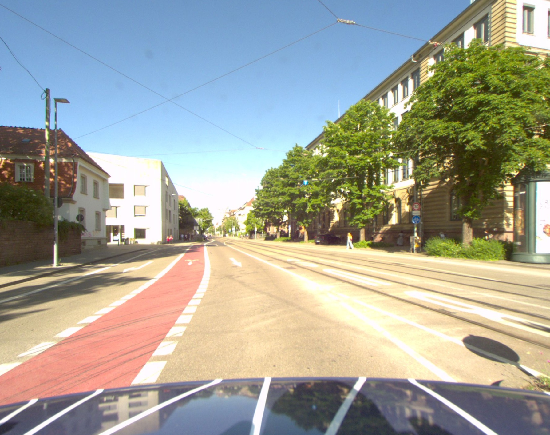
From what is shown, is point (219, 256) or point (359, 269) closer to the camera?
point (359, 269)

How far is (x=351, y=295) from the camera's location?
741cm

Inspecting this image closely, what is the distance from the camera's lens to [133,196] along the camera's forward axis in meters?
44.5

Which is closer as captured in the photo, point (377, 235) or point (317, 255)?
point (317, 255)

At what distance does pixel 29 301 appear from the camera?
760cm

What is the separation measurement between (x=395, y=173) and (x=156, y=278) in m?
30.2

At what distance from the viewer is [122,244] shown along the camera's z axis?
3786cm

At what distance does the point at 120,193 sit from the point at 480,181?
4607 centimetres

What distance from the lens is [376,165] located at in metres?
25.9

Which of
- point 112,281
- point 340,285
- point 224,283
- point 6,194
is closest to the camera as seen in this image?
point 340,285

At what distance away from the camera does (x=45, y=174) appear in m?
19.7

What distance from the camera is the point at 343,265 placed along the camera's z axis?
1391 centimetres

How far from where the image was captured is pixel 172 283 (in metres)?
9.85

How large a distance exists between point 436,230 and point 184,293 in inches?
993

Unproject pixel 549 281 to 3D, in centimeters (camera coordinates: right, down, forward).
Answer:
(951, 223, 983)

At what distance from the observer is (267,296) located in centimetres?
757

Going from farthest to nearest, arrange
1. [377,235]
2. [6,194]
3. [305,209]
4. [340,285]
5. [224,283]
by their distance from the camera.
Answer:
[305,209]
[377,235]
[6,194]
[224,283]
[340,285]

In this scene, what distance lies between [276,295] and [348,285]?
2.54 meters

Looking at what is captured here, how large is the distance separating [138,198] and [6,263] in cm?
3265

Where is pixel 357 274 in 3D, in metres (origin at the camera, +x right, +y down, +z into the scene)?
(3.28, 2.29, 11.09)

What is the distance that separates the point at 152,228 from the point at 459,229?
4102 centimetres

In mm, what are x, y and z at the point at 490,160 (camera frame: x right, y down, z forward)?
(11765, -3069, 15869)

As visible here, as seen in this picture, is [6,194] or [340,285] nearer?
[340,285]
